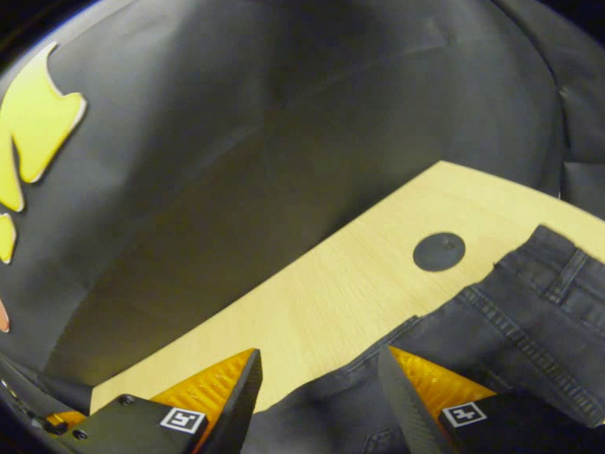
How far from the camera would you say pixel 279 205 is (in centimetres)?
31.3

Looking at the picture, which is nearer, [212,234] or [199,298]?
[212,234]

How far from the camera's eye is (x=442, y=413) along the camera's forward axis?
54 mm

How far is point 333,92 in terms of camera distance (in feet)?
0.847

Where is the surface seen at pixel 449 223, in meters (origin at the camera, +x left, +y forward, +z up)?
(-0.161, 0.245, 0.007)

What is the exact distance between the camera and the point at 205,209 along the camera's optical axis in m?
0.281

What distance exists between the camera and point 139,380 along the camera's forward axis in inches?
13.31

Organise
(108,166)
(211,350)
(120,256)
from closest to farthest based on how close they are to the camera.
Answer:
(108,166) < (120,256) < (211,350)

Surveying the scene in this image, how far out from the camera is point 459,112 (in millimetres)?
299

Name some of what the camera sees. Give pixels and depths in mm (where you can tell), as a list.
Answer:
- jeans (552, 314)
- table (346, 275): 279 mm

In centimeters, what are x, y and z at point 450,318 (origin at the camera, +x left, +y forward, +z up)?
(-11.2, 15.6, -7.6)

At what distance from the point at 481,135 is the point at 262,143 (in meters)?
0.339

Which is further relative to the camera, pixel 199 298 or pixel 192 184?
pixel 199 298

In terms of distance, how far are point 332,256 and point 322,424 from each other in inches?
9.02

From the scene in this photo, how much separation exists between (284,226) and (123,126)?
248mm

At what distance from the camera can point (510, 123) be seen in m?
0.283

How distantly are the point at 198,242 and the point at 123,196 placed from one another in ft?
0.383

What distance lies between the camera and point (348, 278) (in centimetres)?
27.2
